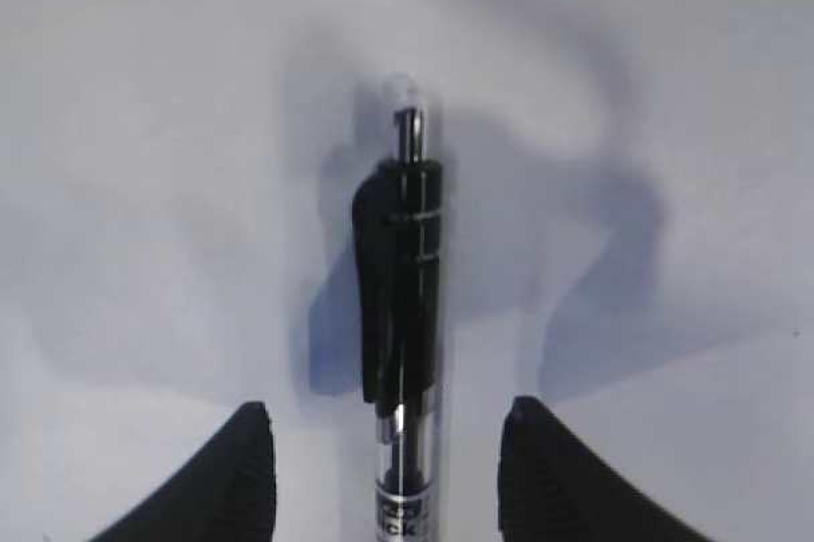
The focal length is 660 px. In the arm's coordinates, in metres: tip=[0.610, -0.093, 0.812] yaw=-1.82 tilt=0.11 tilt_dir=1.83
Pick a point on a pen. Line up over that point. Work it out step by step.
Pen: pixel (403, 387)
Where the gripper would land: (382, 404)
Gap right in the image ≈ 0.004 m
Gap up in the image ≈ 0.004 m
Image right, in the arm's axes = (cos(yaw), sin(yaw)) = (cos(-1.82), sin(-1.82)) = (-0.247, -0.969)
Image up, in the arm's axes = (-sin(yaw), cos(yaw)) = (0.969, -0.247)
Move = gap right * image right + gap up * image up = 0.004 * (-0.247, -0.969) + 0.004 * (0.969, -0.247) = (0.003, -0.005) m
New position = tip + move = (0.610, -0.093) + (0.003, -0.005) = (0.613, -0.098) m
Length of the move = sqrt(0.003^2 + (-0.005)^2) = 0.006 m
Lined up to begin with (within 0.02 m)? 0.006 < 0.02, so yes
